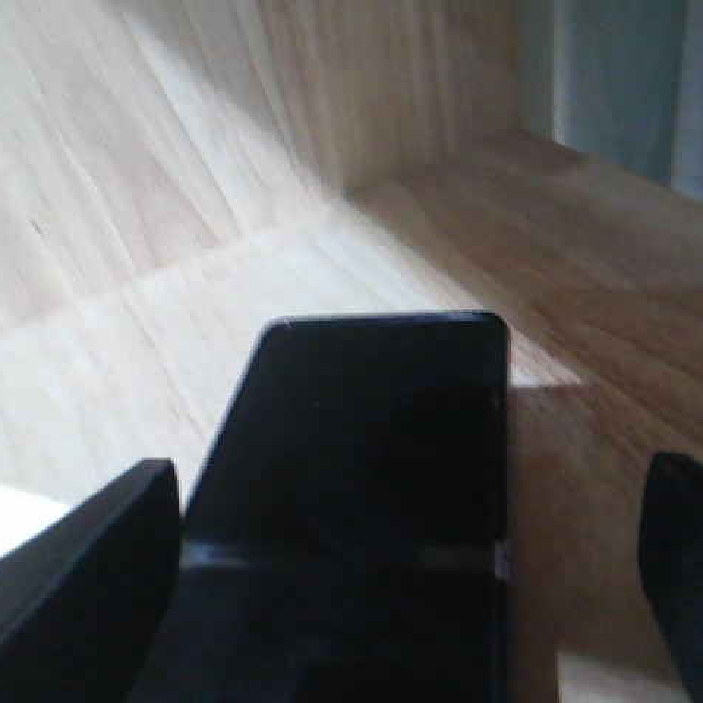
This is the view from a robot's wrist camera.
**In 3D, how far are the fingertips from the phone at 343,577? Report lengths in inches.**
1.7

